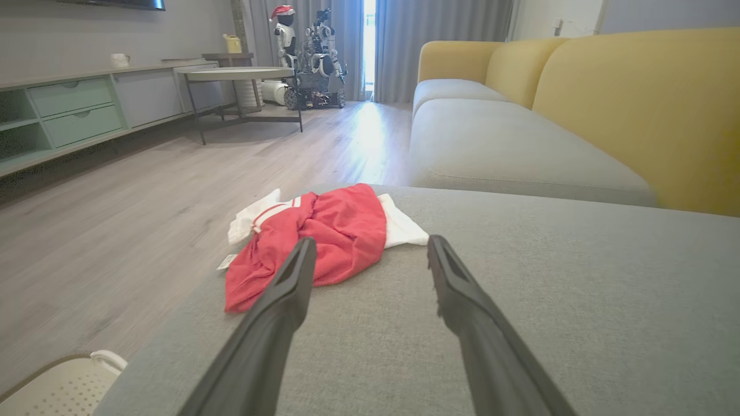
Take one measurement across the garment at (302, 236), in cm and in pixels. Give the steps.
True span: about 19.6 cm
Opposite edges: (236, 257), (385, 212)
Apparent span = sqrt((385 - 236)^2 + (257 - 212)^2) = 156 px
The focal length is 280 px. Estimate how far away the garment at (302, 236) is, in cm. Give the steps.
Depth = focal length * true span / apparent span = 280 * 19.6 / 156 = 35.2 cm
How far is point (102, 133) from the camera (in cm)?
158.7
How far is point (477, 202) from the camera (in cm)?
45.0
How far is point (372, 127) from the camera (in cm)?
248.7
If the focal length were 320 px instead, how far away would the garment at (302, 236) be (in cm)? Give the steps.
Depth = focal length * true span / apparent span = 320 * 19.6 / 156 = 40.2 cm
